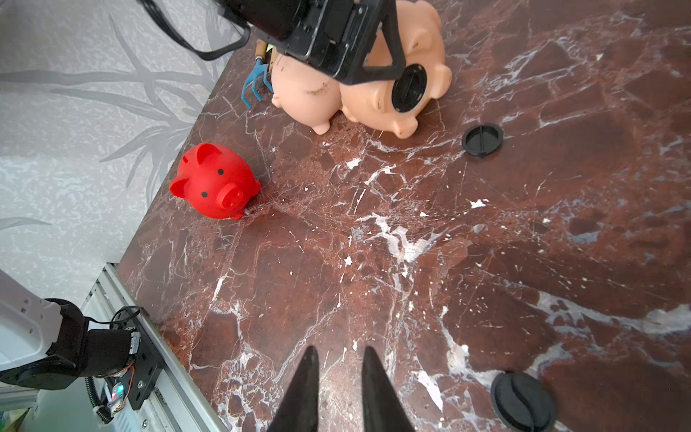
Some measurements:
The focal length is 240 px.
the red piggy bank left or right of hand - left
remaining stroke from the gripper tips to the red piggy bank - 25.7 centimetres
